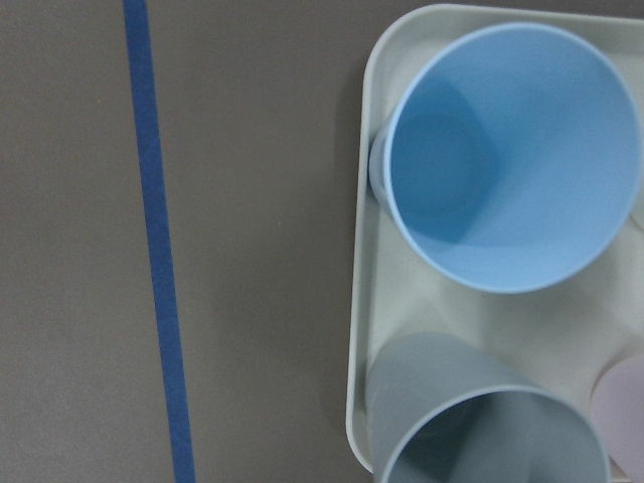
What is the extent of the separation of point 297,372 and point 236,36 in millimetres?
156

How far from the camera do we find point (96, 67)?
0.200 metres

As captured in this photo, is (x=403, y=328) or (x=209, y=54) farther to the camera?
(x=403, y=328)

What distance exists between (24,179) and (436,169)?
18.2 cm

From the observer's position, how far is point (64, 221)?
0.681 feet

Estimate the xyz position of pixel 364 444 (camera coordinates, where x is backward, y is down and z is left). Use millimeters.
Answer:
(-227, 97, -20)

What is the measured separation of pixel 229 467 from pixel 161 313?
0.084 metres

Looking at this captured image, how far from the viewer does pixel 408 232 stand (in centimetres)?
13.4

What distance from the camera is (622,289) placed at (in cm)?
23.2

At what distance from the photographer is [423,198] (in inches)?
8.49

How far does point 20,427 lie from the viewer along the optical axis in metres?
0.219

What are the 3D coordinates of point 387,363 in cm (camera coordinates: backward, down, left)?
(-21.0, 5.4, -2.9)

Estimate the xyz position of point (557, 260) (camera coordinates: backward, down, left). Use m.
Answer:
(-0.145, 0.005, -0.073)

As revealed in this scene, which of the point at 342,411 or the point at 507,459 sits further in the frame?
the point at 342,411

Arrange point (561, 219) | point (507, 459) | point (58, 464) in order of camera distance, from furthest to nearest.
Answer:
point (58, 464) → point (507, 459) → point (561, 219)

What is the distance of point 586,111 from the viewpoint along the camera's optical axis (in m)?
0.147

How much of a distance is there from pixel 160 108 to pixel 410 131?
111 mm

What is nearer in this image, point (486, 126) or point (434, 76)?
point (434, 76)

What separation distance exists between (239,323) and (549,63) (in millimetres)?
163

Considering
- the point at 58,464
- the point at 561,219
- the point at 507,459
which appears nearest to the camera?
the point at 561,219

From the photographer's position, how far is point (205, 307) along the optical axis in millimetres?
218

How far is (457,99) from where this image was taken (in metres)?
0.193

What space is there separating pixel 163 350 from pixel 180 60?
0.430 ft
